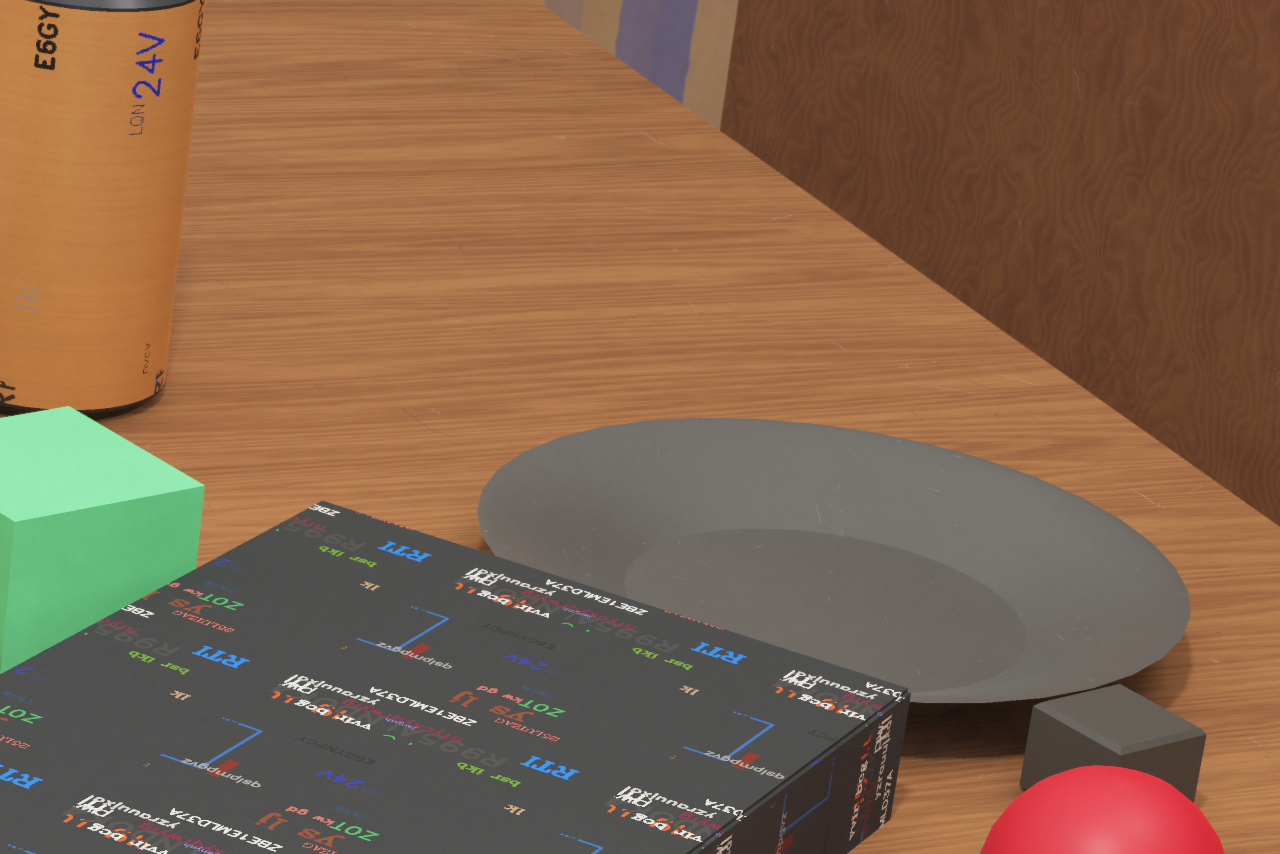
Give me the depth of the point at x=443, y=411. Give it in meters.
1.43 m.
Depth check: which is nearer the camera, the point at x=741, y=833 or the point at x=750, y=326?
The point at x=741, y=833.
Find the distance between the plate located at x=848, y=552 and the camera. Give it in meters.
1.36 m.
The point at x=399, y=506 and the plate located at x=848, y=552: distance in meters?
0.12 m.
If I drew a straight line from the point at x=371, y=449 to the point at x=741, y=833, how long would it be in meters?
0.30 m.
